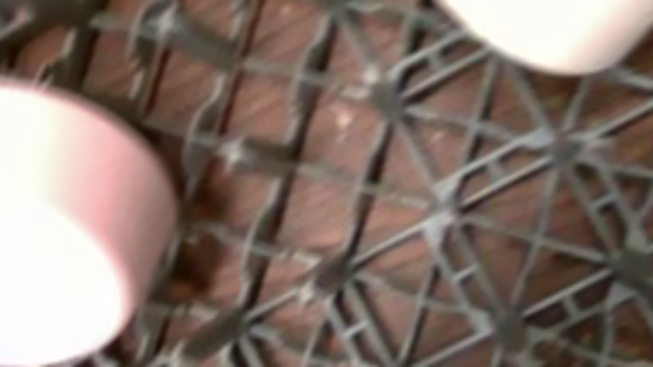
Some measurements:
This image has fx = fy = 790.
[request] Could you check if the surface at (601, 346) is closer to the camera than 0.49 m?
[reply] Yes
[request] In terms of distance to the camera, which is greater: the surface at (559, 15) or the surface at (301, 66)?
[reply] The surface at (301, 66)
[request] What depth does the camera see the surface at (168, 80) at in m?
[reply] ~0.363 m
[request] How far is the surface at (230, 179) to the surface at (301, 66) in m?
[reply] ~0.061 m
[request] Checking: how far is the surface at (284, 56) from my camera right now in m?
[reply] ~0.354 m
